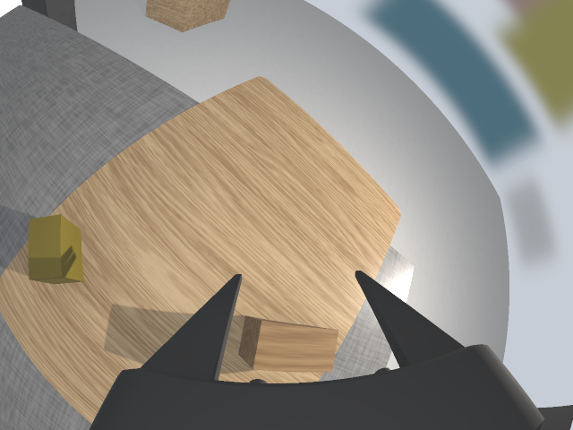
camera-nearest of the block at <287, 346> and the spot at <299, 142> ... The block at <287, 346>.
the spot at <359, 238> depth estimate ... 25.9 cm.
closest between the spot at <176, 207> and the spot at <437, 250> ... The spot at <176, 207>.
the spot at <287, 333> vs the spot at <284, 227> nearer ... The spot at <287, 333>.
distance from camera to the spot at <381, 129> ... 197.6 cm.
